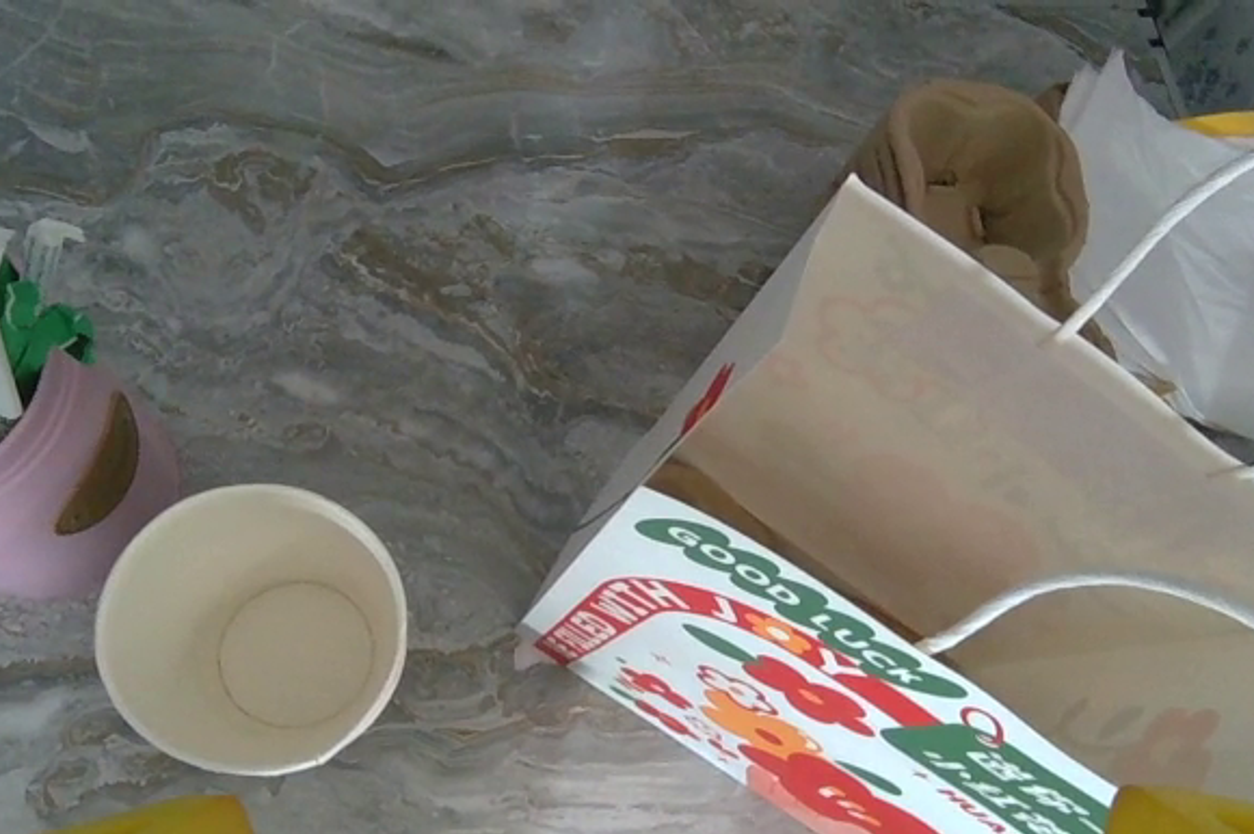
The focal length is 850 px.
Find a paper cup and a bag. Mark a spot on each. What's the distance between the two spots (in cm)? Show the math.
Paper cup: at (249, 638), depth ≈ 34.8 cm
Bag: at (898, 459), depth ≈ 32.0 cm
Gap across the image ≈ 26.9 cm
Depth gap = 34.8 - 32.0 = 2.8 cm
Straight-line distance = √(gap across the image² + depth gap²) = √(26.9² + 2.8²) = 27.0 cm
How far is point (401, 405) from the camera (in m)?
0.447
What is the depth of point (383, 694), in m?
0.262
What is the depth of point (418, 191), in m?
0.478
